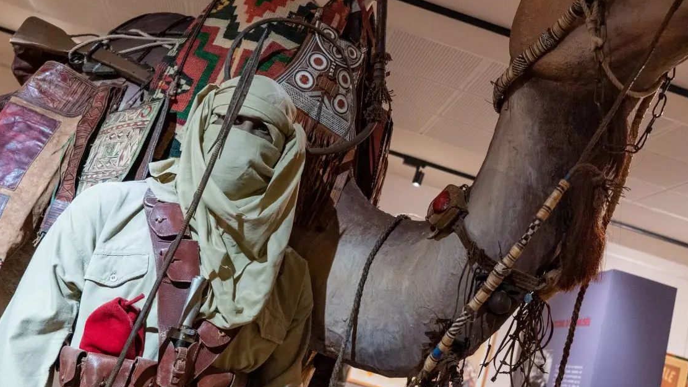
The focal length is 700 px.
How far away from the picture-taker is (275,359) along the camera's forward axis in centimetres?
152

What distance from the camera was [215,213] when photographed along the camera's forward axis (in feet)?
4.36

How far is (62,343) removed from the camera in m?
1.37

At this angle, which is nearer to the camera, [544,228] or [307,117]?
[544,228]

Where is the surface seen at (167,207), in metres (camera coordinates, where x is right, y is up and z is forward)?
(-0.35, -0.03, 1.43)

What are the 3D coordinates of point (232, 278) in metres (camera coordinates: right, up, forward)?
(-0.21, -0.16, 1.34)

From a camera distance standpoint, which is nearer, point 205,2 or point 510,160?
point 510,160

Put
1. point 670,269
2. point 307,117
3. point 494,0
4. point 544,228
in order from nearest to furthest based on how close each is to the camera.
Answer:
point 544,228 → point 307,117 → point 494,0 → point 670,269

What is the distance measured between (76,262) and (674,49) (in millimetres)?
1176

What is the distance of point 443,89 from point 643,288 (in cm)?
187

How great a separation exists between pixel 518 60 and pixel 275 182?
21.5 inches

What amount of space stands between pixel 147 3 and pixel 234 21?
315 cm

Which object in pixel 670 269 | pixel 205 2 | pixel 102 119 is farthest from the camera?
pixel 670 269

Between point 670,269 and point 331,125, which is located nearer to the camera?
point 331,125

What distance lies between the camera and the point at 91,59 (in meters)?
2.28

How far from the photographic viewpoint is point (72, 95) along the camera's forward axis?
7.30 feet

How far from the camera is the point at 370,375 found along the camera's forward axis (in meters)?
6.46

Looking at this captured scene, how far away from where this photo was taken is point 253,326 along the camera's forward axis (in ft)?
4.65

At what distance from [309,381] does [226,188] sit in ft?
2.47

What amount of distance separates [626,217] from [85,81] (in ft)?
17.4

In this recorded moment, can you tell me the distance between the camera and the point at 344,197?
1.77 m

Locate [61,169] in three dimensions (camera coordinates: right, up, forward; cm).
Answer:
(-80, 7, 204)

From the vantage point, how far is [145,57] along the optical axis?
2414 millimetres
